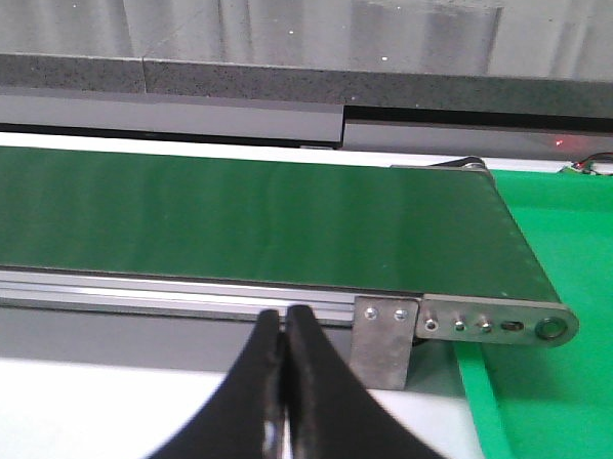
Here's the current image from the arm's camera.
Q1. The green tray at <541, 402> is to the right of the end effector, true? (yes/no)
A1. yes

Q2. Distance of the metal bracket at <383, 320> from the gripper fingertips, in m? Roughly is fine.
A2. About 0.17 metres straight-line.

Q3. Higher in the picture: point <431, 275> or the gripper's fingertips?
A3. Point <431, 275> is higher in the picture.

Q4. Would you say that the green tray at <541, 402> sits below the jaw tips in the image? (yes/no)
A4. Yes.

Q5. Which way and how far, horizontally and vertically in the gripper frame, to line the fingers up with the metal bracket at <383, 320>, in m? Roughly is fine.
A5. Go 0.05 metres right and 0.08 metres down.

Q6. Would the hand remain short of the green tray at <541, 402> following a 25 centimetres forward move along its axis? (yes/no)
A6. no

